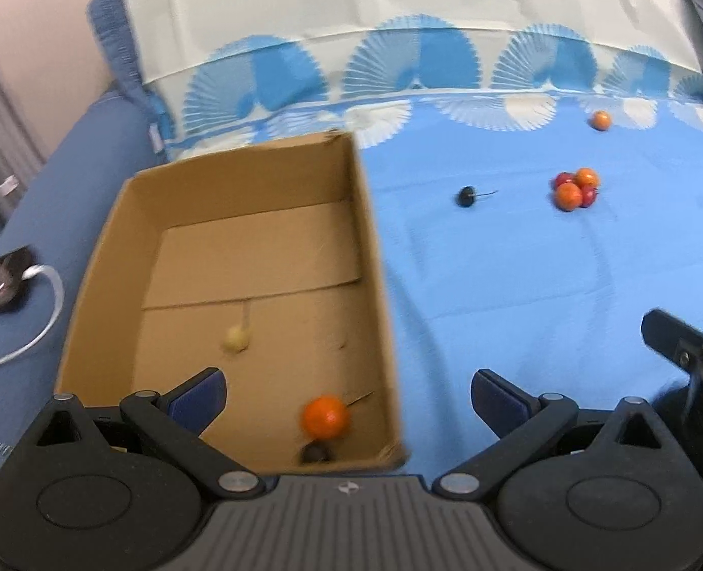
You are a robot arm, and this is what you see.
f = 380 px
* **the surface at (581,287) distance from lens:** 39.1 centimetres
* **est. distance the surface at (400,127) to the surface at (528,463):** 61.5 centimetres
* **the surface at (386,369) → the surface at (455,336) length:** 16.5 centimetres
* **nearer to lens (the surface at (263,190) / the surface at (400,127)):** The surface at (263,190)
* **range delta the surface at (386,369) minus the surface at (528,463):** 17.3 centimetres
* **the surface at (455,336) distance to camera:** 38.1 centimetres
